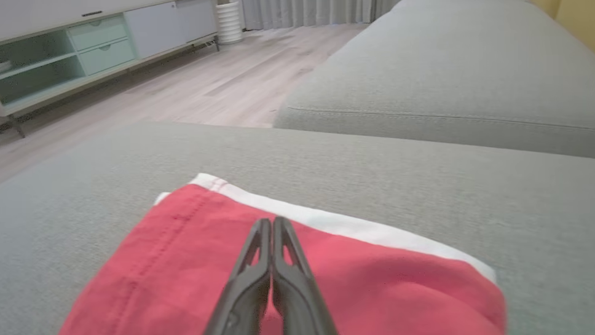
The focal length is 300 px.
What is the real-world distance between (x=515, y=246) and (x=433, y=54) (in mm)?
504

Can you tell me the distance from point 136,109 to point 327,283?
1980 mm

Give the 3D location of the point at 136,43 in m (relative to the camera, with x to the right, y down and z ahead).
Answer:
(-1.186, -0.911, 2.225)

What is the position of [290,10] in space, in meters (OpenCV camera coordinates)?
(-0.092, -1.815, 3.734)

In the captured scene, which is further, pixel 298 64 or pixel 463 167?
pixel 298 64

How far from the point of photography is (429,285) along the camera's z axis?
11.2 centimetres

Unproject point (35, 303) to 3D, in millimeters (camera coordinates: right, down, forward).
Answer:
(-171, 88, 171)

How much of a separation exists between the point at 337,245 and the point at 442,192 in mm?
134

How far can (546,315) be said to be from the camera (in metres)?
0.138

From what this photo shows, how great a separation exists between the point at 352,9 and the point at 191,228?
12.526 ft

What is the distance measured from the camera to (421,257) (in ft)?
0.391

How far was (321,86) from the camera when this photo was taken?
575mm

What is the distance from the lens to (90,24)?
190.4 cm

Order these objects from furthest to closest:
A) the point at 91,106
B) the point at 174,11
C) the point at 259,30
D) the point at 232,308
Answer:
the point at 259,30 → the point at 174,11 → the point at 91,106 → the point at 232,308

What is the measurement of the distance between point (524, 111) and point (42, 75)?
231.3cm

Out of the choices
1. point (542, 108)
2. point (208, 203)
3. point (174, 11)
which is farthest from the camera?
point (174, 11)

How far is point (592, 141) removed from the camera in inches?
15.80

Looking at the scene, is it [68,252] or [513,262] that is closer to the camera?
[513,262]

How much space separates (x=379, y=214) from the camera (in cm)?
21.0

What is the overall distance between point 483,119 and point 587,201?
258 mm

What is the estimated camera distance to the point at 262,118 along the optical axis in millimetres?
1434

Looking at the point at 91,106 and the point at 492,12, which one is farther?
the point at 91,106

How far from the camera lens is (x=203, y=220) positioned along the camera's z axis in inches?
5.45
